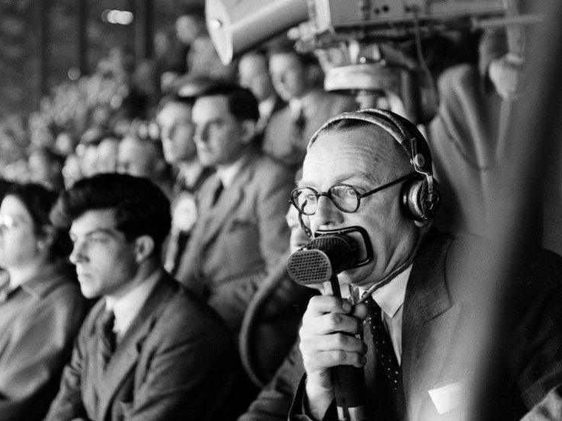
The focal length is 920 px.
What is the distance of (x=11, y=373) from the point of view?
2569 mm

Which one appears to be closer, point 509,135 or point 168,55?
point 509,135

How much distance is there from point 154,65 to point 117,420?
4.50 m

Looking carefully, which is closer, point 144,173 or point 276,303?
point 276,303

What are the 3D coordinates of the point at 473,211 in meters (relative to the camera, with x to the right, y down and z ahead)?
(0.35, 0.00, 1.68)

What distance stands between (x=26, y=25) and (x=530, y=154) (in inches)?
447

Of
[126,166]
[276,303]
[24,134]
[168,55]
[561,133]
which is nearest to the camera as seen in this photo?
[561,133]

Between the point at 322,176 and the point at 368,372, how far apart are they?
0.34 m

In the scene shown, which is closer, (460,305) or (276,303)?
(460,305)

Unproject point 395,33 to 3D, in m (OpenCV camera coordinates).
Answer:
(0.23, -0.36, 1.87)

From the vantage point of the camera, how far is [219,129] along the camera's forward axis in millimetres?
2918

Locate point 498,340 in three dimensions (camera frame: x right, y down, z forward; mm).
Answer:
(332, 199, 1394)

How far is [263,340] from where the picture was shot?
2.27 m

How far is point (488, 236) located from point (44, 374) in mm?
1512

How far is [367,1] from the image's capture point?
1836 mm

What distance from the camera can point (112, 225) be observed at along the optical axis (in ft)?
7.74

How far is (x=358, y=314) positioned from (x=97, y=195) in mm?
1254

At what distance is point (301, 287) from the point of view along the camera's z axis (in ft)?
7.41

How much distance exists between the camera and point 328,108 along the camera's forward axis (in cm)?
277

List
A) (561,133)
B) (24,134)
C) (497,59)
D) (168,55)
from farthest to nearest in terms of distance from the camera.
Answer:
(24,134), (168,55), (497,59), (561,133)

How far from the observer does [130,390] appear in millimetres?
2176

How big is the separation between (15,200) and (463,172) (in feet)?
5.37

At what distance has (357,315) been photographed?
1269mm
